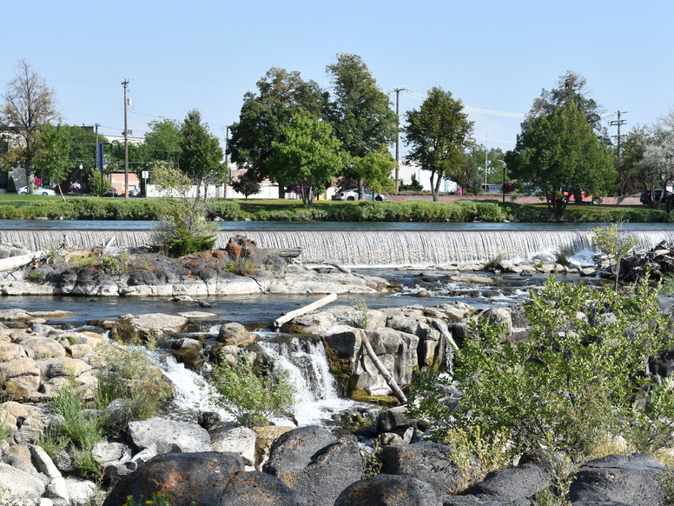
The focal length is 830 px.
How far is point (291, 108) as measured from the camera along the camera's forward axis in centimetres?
5542

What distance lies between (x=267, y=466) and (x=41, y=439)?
3230 mm

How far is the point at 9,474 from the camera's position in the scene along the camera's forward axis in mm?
8054

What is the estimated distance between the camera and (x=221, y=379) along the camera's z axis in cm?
1070

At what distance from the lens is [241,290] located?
2091cm

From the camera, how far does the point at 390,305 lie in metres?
19.4

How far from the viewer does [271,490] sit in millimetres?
5957

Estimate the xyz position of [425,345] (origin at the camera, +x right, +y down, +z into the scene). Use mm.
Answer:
(1530, 1606, 14404)

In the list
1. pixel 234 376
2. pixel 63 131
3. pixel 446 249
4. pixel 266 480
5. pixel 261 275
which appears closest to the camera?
pixel 266 480

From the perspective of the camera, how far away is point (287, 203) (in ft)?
178

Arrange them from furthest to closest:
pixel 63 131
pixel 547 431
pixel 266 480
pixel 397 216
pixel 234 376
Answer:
pixel 63 131 → pixel 397 216 → pixel 234 376 → pixel 547 431 → pixel 266 480

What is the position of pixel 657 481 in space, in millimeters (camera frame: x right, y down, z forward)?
(2308, 1640, 5988)

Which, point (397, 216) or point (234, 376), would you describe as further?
point (397, 216)

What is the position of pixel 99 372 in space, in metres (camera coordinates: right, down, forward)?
(-3.27, 1.64, 11.32)

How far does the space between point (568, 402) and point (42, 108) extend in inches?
2376

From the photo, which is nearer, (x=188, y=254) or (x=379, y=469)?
(x=379, y=469)

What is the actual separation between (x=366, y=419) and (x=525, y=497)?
631 centimetres

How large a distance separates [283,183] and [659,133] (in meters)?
27.8

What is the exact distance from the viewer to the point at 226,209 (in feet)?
142

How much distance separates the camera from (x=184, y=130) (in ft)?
213

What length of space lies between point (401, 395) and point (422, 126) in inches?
1893

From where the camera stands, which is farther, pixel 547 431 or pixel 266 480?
pixel 547 431

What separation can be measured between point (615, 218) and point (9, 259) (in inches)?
1372
